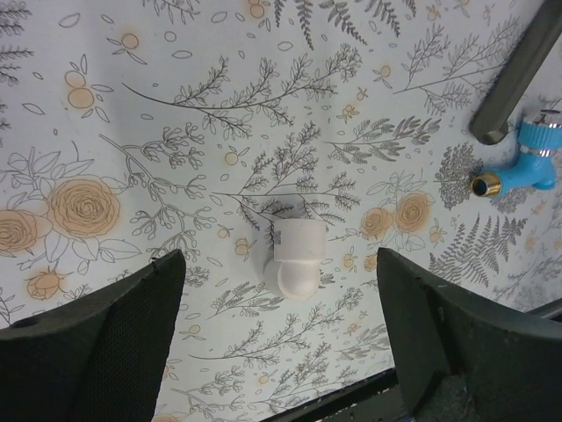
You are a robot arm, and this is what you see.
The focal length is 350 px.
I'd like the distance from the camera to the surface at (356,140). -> 0.268m.
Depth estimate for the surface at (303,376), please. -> 0.327m.
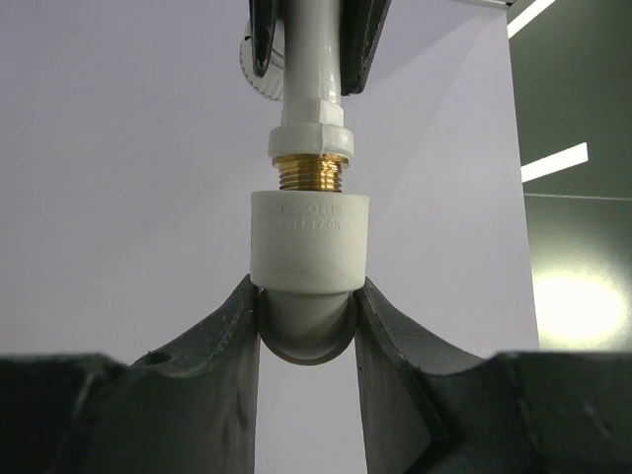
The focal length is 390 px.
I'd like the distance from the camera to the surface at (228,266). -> 0.604m.
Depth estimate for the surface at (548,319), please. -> 0.884m.
